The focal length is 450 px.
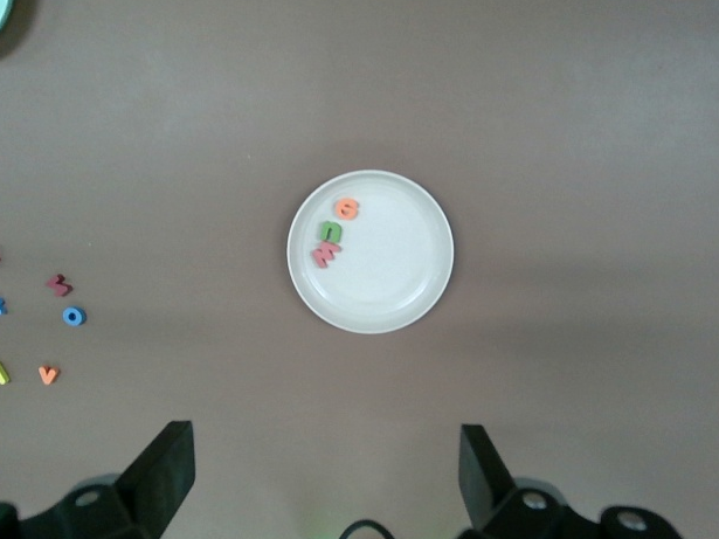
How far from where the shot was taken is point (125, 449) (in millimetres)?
650

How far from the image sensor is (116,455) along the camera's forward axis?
0.65 meters

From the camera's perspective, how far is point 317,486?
652 mm

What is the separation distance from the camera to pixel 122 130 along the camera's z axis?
0.54m

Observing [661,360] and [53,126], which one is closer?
[53,126]

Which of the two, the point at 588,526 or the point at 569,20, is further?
the point at 569,20

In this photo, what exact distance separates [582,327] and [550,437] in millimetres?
163

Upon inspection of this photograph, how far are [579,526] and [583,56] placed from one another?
1.773 feet

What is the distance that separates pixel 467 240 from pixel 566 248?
0.12 metres

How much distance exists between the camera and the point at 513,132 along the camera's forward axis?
52.5 cm

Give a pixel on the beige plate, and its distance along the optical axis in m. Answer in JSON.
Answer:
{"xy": [387, 285], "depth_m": 0.570}

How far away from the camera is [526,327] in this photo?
581mm

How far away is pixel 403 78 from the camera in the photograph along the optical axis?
1.694 ft

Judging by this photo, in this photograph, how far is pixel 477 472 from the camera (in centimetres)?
12.4

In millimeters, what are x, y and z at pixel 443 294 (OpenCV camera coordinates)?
(107, 31, 574)

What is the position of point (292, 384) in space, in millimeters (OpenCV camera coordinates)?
(-90, 155, 613)

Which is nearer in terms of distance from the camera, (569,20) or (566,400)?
(569,20)

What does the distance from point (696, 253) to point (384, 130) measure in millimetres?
412
